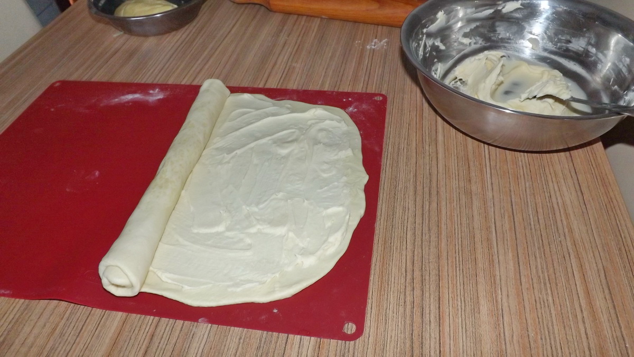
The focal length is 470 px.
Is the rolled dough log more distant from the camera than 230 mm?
Yes.
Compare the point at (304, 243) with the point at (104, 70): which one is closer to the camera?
The point at (304, 243).
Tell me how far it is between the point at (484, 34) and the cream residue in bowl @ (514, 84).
Around 99 mm.
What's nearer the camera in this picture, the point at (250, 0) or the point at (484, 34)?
The point at (484, 34).
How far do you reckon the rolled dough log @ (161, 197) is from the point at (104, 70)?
Around 324 mm.
